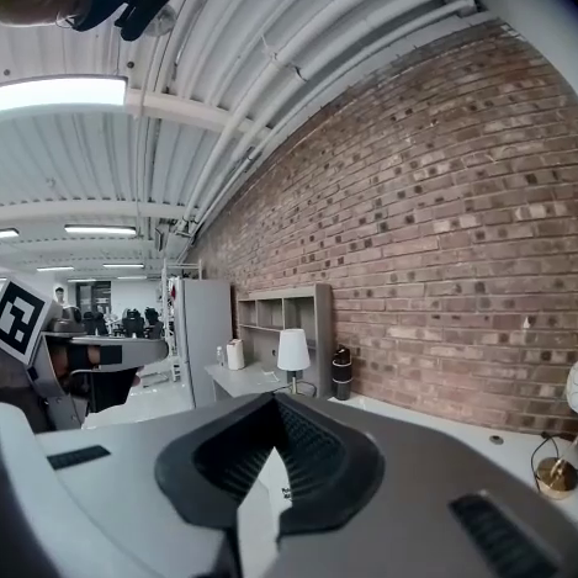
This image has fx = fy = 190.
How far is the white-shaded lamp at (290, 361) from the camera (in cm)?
87.3
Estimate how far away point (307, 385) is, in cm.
105.7
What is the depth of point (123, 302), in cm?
424.9
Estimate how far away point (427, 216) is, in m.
0.56
